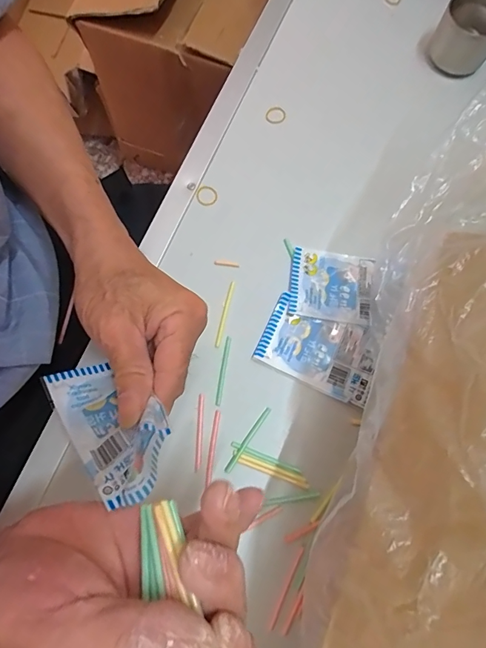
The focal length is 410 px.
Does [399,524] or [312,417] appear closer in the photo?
[399,524]

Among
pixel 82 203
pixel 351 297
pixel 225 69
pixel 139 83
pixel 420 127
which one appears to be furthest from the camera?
pixel 139 83

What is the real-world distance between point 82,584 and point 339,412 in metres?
0.228

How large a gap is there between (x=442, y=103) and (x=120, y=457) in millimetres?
468

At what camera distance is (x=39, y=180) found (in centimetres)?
29.4

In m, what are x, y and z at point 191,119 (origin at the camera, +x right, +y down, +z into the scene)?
(-0.088, -0.354, 0.715)

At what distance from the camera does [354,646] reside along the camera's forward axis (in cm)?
18.5

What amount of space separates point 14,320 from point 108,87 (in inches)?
25.30

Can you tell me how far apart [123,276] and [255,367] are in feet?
0.460

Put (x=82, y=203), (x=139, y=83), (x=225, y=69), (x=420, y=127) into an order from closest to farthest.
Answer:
(x=82, y=203) < (x=420, y=127) < (x=225, y=69) < (x=139, y=83)

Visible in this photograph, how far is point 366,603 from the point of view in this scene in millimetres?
184

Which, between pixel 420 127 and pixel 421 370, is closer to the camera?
pixel 421 370

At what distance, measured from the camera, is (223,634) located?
0.498 feet

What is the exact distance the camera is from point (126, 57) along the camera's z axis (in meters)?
0.700

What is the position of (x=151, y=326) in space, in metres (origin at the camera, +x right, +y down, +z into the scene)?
(-0.057, 0.002, 0.259)

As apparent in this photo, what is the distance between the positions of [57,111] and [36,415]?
0.251 meters

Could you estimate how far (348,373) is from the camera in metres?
0.351

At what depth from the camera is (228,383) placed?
0.344m

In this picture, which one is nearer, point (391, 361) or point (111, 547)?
point (111, 547)

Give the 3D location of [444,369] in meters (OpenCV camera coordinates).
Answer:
(0.099, 0.022, 0.204)

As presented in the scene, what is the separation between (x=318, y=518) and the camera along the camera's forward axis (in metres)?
0.320

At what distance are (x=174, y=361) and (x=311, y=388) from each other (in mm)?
140

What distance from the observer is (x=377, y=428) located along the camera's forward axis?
0.746 ft
